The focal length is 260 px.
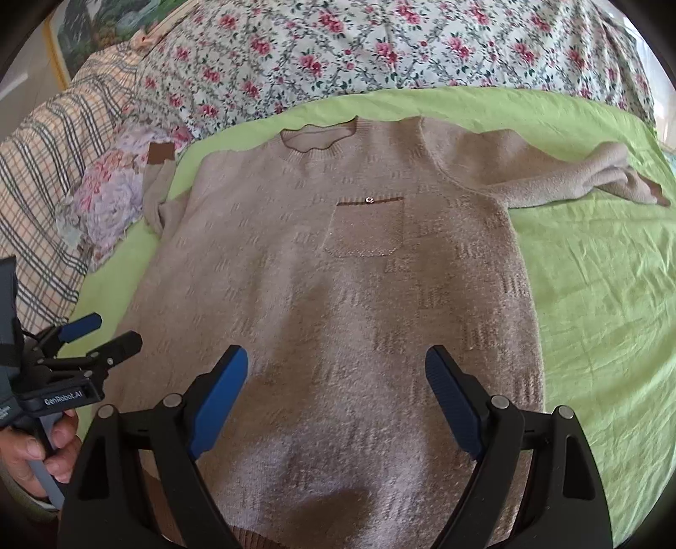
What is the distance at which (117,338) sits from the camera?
0.468 ft

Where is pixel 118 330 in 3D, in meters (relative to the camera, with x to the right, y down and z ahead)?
(-0.296, 0.070, 0.259)

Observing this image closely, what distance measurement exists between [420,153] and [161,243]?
404 millimetres

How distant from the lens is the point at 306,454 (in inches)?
4.95

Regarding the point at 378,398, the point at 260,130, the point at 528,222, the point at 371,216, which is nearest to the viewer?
the point at 378,398

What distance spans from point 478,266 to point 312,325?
0.137 metres

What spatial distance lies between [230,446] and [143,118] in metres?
0.837

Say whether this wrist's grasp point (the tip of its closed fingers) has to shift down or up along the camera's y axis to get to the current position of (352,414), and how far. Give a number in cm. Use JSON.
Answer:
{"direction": "down", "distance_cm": 4.4}

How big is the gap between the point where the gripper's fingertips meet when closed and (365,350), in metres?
0.051

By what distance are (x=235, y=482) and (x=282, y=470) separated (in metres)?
0.040

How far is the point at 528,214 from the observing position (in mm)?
203

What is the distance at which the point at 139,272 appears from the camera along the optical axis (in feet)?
1.138

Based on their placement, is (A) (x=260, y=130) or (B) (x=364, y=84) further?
(A) (x=260, y=130)

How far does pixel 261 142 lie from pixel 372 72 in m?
0.254

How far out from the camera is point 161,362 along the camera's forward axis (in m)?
0.214

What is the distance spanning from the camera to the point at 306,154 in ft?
1.224

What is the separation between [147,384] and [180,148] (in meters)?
0.623

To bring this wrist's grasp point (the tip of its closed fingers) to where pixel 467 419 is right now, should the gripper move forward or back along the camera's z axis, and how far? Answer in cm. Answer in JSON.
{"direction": "back", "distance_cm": 6.2}

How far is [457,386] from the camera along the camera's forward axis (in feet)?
0.257

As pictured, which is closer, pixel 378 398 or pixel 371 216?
pixel 378 398

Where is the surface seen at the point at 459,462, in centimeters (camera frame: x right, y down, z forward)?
(6.9, 10.3, 10.7)

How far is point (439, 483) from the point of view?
3.98 inches

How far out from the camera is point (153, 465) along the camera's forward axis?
0.472ft

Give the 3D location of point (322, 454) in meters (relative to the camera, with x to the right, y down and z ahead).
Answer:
(-0.007, 0.099, 0.123)

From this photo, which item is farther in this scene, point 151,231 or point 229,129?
point 229,129

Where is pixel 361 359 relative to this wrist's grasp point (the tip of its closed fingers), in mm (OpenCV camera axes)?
(16, 18, 40)

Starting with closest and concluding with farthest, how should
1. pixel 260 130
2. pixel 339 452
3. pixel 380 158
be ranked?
pixel 339 452, pixel 380 158, pixel 260 130
